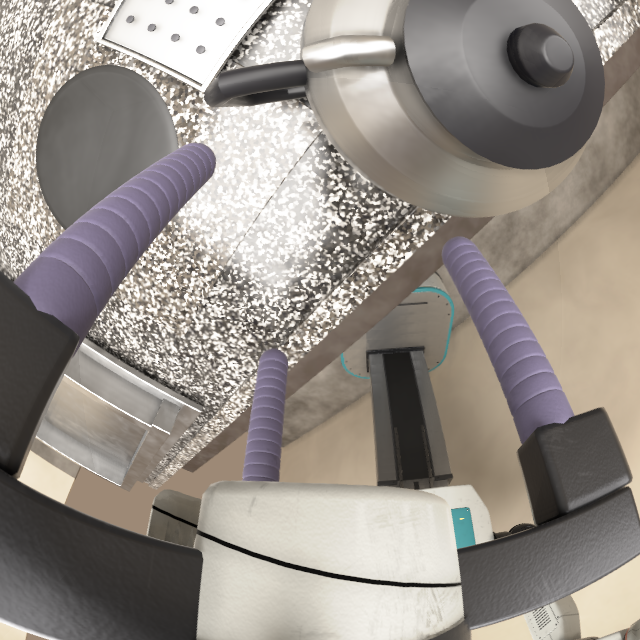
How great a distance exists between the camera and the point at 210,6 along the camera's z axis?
17.5cm

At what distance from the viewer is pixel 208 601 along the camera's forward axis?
2.6 cm

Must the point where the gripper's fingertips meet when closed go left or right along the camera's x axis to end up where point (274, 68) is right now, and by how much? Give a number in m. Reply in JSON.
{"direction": "left", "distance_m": 0.019}

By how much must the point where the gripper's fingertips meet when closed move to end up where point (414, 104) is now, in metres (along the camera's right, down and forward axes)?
(0.044, -0.065, -0.034)

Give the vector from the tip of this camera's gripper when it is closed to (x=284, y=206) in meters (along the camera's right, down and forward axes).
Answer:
(-0.037, -0.103, 0.194)

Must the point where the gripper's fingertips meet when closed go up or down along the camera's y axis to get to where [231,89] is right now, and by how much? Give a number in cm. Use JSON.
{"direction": "up", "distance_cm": 8.6}

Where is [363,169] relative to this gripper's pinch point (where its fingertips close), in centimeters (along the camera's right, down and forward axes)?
(2.7, -5.6, 1.5)

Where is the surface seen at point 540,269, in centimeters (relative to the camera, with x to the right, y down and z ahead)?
(107.4, -24.6, 122.1)

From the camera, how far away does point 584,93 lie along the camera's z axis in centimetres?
6.9

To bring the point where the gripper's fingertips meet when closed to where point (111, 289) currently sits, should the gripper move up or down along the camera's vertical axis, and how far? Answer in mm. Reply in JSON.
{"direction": "down", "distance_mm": 21}

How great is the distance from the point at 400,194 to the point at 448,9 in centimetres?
10.5

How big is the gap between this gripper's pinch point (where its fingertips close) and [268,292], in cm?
27.7

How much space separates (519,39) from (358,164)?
0.348 ft

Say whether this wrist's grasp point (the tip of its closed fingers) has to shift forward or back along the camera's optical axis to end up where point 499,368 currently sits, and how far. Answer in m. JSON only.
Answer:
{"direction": "back", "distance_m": 0.059}

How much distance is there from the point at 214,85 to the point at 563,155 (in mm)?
171

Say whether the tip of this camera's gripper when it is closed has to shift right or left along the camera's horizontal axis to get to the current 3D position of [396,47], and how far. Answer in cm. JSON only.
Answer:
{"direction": "right", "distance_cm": 3.5}

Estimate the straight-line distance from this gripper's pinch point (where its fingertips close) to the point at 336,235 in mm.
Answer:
227

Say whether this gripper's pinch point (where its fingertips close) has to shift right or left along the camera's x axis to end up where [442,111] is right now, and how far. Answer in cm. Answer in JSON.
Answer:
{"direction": "right", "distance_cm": 5.0}

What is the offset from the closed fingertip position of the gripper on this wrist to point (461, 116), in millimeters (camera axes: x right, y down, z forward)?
(58, -51, -48)

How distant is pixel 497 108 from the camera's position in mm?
83
